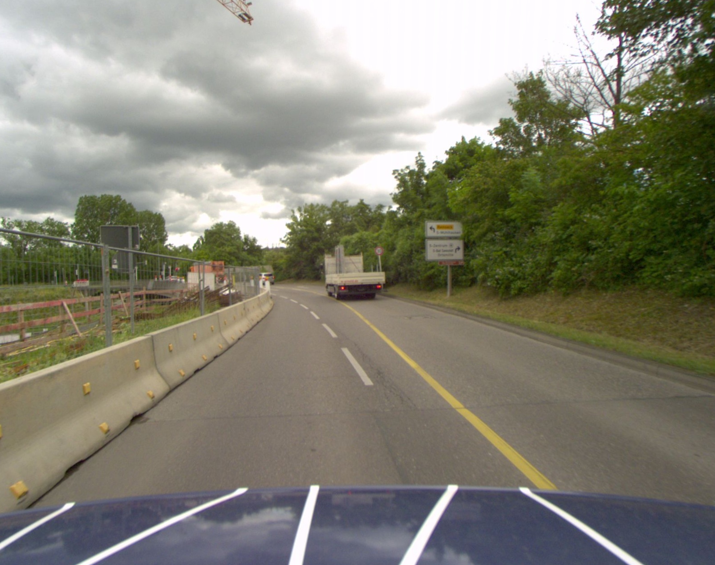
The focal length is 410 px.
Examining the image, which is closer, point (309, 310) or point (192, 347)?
point (192, 347)

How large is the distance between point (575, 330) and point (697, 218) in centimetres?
326

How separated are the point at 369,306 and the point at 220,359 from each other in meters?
12.1

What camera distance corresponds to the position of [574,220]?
11952 millimetres

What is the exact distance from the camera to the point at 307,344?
9.98m

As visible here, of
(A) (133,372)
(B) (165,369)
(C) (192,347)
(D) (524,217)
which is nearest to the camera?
(A) (133,372)

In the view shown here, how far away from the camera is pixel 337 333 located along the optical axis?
11.6 m

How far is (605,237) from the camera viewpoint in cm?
1087

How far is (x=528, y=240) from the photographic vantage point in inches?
601

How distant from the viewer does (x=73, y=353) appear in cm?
797

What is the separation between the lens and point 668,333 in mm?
8284

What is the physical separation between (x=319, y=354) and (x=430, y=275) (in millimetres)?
13969

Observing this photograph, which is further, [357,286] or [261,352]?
[357,286]

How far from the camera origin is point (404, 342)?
9780mm

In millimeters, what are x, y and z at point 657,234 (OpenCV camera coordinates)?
(5799, -934, 8700)

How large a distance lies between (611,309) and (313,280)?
1661 inches

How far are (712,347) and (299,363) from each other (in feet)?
22.6

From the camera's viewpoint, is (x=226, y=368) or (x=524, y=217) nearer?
(x=226, y=368)

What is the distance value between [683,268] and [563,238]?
13.4 feet

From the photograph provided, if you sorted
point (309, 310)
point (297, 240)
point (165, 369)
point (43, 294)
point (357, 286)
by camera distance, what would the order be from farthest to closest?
point (43, 294) → point (297, 240) → point (357, 286) → point (309, 310) → point (165, 369)

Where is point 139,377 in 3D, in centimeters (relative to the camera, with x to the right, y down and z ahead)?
(-282, 123, 498)

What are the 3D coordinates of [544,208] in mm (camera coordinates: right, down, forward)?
(6624, -2674, 15598)

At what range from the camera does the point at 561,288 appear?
12786 millimetres
